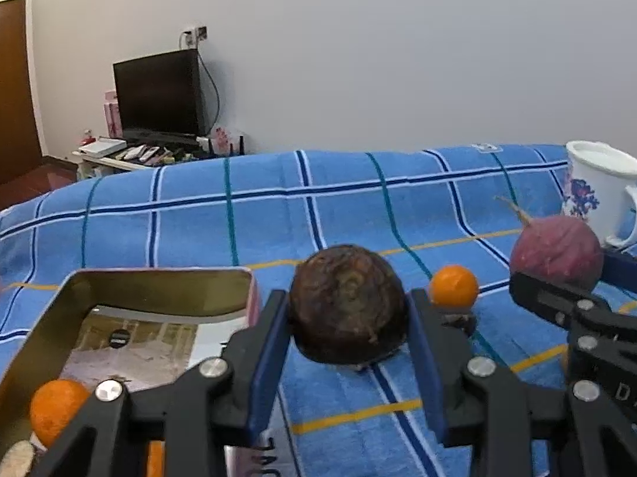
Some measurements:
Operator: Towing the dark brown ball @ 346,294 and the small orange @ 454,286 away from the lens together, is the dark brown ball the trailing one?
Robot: yes
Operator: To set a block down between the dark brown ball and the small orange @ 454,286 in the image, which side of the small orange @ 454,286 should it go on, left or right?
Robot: left
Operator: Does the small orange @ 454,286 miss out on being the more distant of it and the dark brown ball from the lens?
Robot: no
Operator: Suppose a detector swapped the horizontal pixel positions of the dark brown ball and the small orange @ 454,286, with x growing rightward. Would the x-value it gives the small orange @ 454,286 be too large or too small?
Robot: too small
